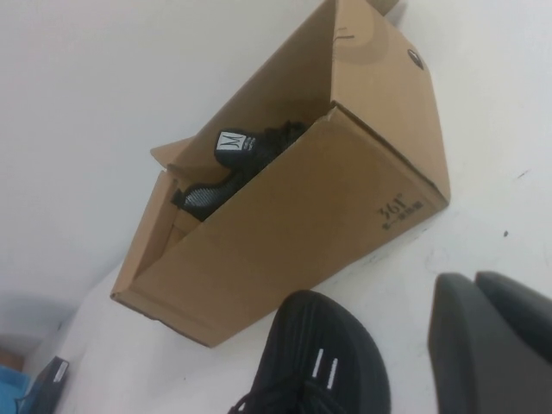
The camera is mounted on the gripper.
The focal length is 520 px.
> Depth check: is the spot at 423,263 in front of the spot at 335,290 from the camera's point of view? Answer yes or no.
Yes
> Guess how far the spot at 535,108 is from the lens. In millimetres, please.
375
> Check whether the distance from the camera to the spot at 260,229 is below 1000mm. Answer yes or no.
Yes
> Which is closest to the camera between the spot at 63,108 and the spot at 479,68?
spot at 479,68
